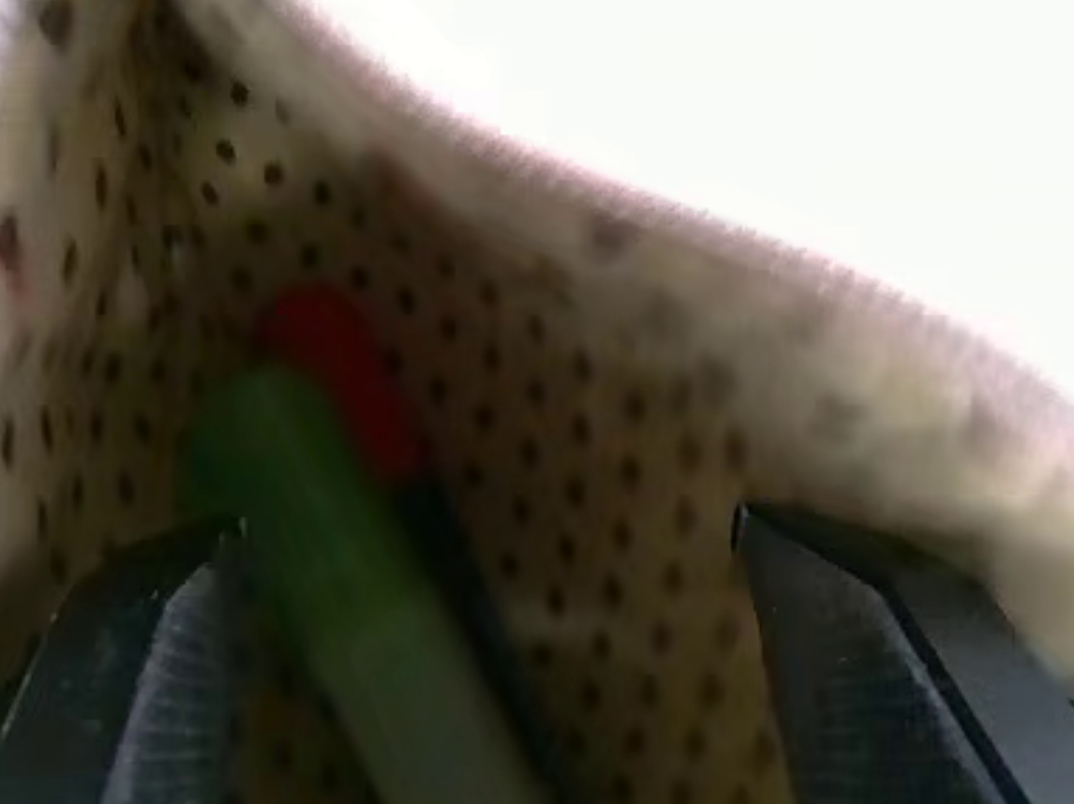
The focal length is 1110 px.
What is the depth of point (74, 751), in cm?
6.2
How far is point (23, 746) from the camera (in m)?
0.063
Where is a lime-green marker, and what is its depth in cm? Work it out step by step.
Pixel: (271, 462)
Opposite edges: (384, 799), (506, 729)
Apparent span = √((506 - 384)² + (799 - 729)²) = 141 px
Physical span ≈ 1.6 cm
Distance from the camera = focal length × physical span / apparent span = 1110 × 1.6 / 141 = 12.6 cm
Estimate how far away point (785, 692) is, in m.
0.091
